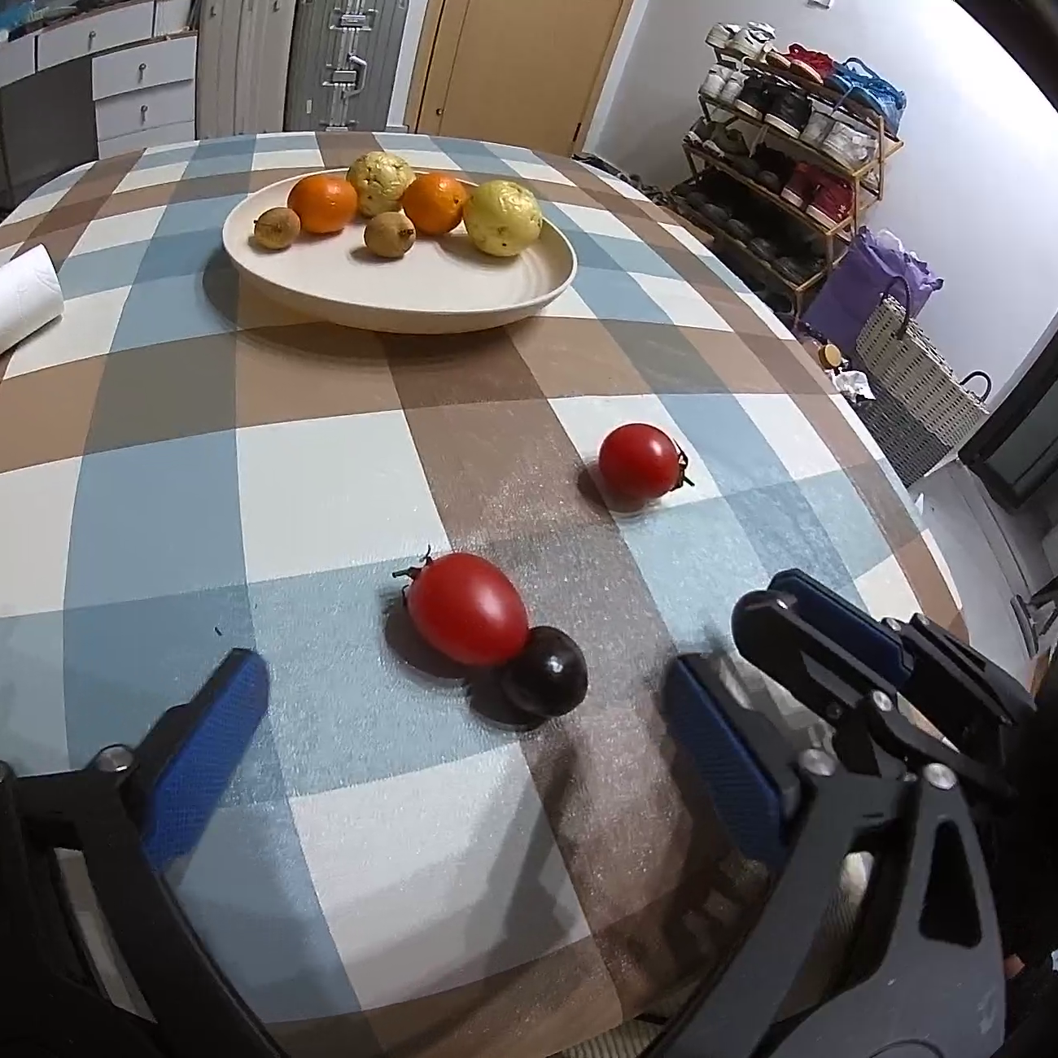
### Suppose a laser rangefinder on the camera measures both. Which reflection returns sooner, the red tomato at (462, 604) or the wrinkled golden-yellow fruit at (503, 215)?
the red tomato

### If the red tomato at (462, 604) were put where the wrinkled golden-yellow fruit at (503, 215) is and the wrinkled golden-yellow fruit at (503, 215) where the red tomato at (462, 604) is, would the wrinkled golden-yellow fruit at (503, 215) be moving toward the camera?
yes

